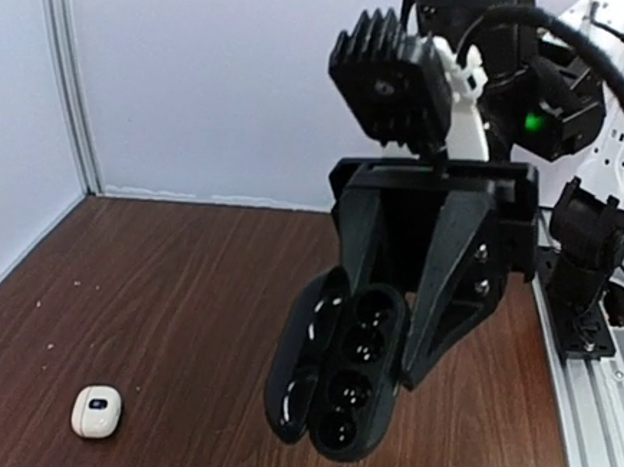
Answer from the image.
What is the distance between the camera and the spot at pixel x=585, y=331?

Roughly 0.460 meters.

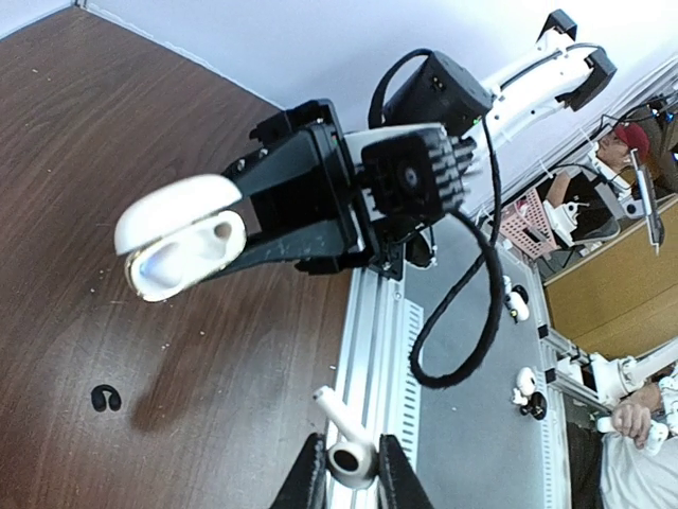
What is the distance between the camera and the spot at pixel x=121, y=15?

Roughly 0.500 meters.

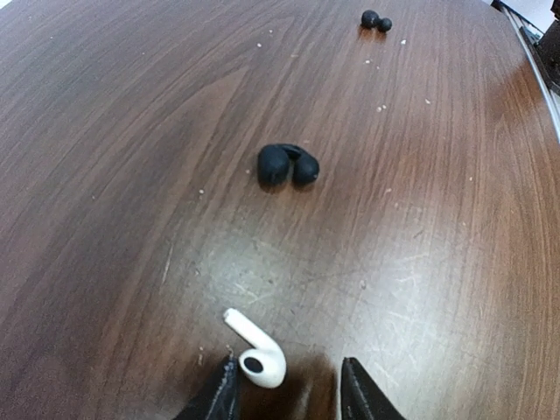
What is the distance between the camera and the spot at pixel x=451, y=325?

Roughly 0.112 meters.

